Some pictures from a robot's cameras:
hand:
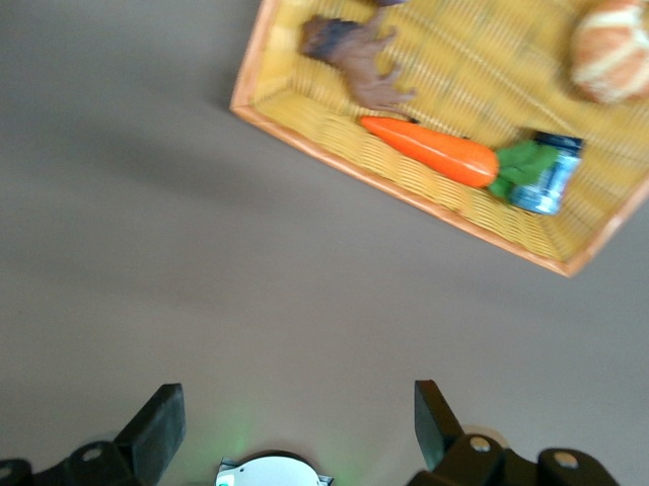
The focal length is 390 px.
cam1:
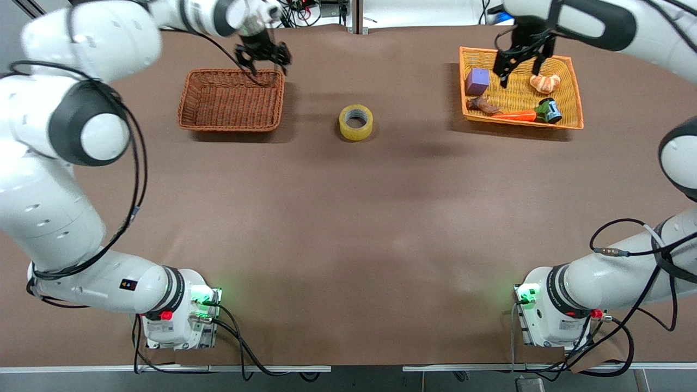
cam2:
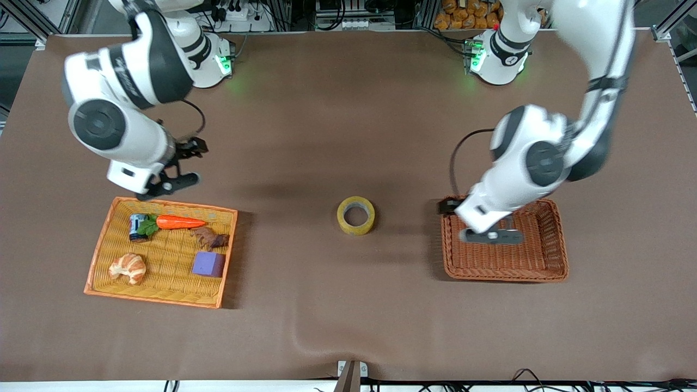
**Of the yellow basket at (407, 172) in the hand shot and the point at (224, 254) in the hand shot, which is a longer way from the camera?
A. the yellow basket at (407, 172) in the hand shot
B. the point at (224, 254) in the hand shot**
B

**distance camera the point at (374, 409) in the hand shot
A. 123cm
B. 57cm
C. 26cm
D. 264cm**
B

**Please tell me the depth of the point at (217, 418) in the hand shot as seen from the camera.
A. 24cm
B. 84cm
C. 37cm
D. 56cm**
D

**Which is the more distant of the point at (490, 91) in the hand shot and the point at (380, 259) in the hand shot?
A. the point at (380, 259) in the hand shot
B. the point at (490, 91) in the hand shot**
A

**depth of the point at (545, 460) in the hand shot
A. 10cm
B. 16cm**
A

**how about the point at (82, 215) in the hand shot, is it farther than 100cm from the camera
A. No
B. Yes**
A

